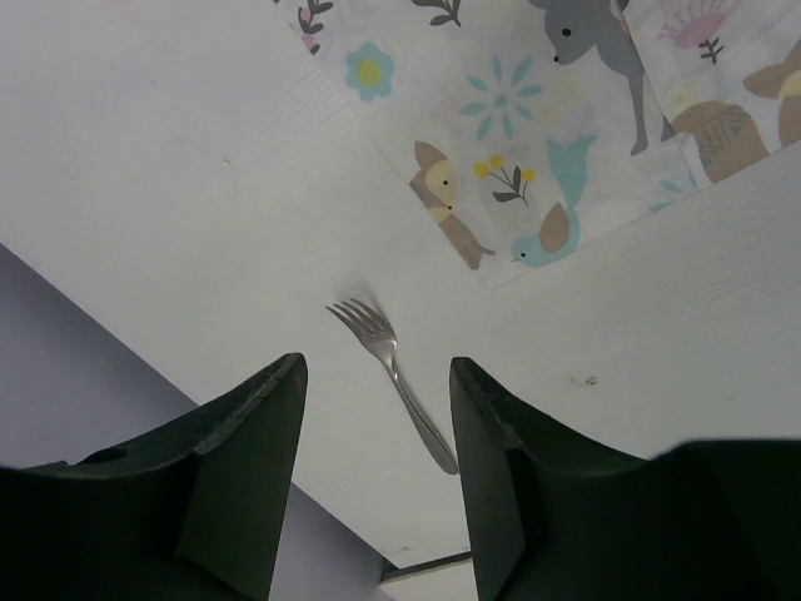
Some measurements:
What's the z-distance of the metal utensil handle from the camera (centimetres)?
38.1 cm
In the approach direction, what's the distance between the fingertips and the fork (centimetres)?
12.1 cm
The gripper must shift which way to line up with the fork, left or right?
Left
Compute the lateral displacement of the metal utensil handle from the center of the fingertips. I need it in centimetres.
Right 3.4 cm
